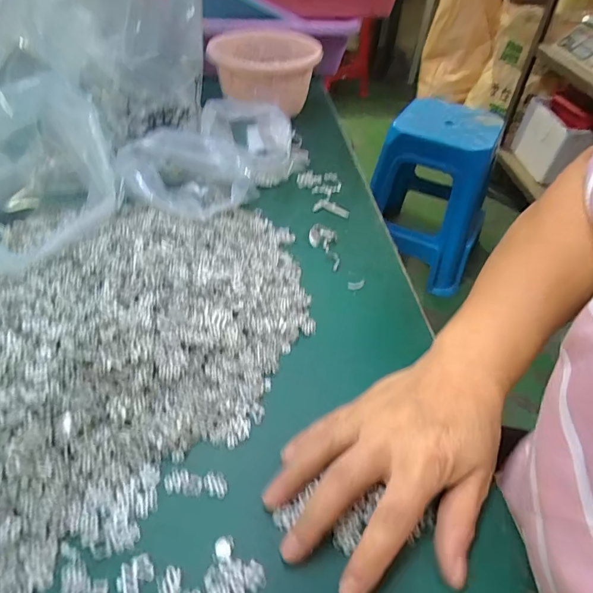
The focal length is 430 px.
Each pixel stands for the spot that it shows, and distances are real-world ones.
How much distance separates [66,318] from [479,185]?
1.138m

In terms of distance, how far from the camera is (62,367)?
0.255m

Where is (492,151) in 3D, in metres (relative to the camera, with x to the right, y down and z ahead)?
(0.494, -0.366, 1.087)

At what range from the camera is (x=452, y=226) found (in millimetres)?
1243

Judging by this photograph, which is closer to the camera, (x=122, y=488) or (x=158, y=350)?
(x=122, y=488)

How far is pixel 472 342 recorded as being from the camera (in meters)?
0.279

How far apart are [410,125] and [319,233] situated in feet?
2.863

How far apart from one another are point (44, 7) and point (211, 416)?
419 millimetres

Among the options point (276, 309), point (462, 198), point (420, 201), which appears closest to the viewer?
point (276, 309)

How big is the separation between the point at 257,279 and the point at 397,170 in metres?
0.995

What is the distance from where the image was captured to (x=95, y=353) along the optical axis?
0.870 feet

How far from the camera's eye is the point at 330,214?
46.1cm

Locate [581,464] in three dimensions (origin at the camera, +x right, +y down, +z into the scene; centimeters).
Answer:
(12.4, 7.4, 18.8)

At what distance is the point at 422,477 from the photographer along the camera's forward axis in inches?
8.93

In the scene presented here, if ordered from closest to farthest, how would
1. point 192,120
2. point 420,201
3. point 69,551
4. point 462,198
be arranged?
1. point 69,551
2. point 192,120
3. point 462,198
4. point 420,201

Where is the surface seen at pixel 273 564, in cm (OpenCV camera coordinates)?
(-1.2, 14.4, 23.2)

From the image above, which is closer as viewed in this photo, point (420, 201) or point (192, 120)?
point (192, 120)

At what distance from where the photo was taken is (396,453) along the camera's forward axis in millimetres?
234

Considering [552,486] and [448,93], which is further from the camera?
[448,93]

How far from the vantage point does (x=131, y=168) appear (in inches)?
14.79

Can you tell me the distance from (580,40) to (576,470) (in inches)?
50.10

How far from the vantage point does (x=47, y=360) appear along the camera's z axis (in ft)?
0.835

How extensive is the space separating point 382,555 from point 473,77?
181.1 cm
